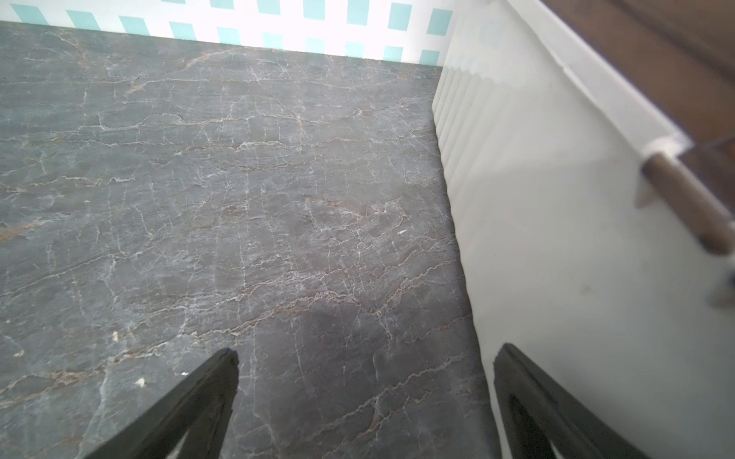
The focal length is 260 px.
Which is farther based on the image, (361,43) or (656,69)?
(361,43)

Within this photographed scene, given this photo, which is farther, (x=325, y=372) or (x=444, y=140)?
(x=444, y=140)

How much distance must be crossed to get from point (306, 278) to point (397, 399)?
0.086 metres

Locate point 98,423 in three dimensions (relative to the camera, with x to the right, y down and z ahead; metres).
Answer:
(-0.123, 0.088, 0.120)

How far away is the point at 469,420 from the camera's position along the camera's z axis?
0.455 ft

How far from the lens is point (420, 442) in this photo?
13.1 cm

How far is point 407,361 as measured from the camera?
5.96 inches

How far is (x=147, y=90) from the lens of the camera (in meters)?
0.265

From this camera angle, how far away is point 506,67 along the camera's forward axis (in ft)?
0.441

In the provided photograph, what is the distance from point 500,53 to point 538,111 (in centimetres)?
5.8

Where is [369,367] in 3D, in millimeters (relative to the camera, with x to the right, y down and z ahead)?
(5, 78, 147)

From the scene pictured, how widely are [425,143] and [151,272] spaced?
252 millimetres

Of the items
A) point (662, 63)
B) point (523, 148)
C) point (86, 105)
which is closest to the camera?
point (662, 63)

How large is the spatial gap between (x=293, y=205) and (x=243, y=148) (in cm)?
7.8

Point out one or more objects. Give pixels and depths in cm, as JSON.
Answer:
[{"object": "brown lid", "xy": [659, 69], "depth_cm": 6.4}]

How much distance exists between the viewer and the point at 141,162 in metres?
0.211

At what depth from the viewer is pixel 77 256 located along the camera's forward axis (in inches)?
6.39

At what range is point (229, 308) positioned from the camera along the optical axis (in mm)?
156
